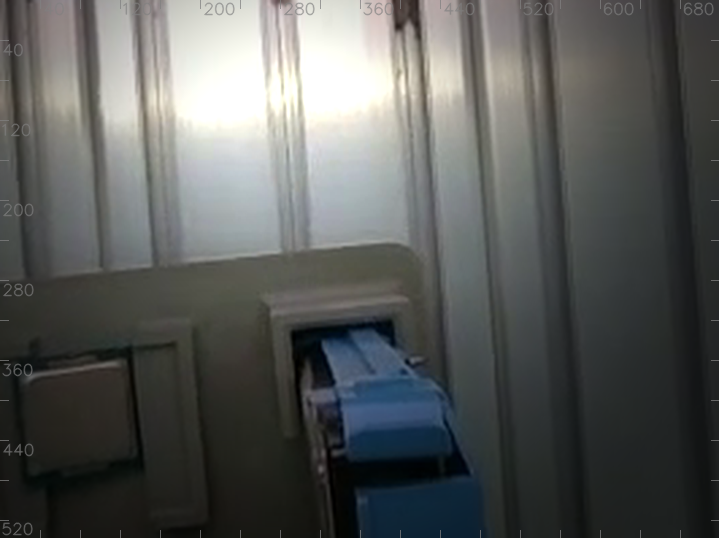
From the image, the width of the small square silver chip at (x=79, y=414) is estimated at 1.2 inches.
